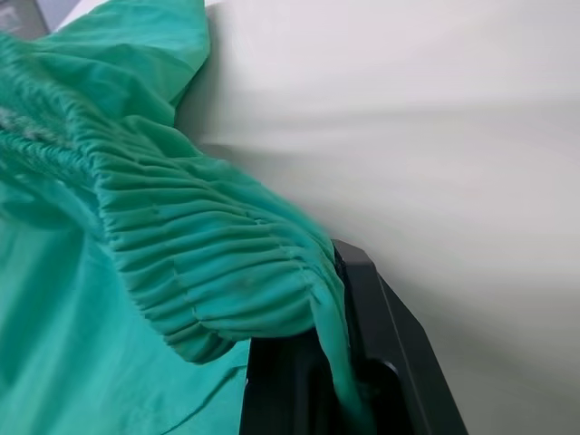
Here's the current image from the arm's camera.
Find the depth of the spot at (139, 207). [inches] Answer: The depth is 2.8 inches.
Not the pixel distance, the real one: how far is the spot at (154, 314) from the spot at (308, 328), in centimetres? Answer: I get 2.8 centimetres.
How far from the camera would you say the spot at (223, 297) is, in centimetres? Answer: 6.3 centimetres, roughly.
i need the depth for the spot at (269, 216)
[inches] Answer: The depth is 3.1 inches.
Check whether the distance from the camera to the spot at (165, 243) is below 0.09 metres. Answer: Yes.
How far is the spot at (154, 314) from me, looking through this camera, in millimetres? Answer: Around 64 millimetres.
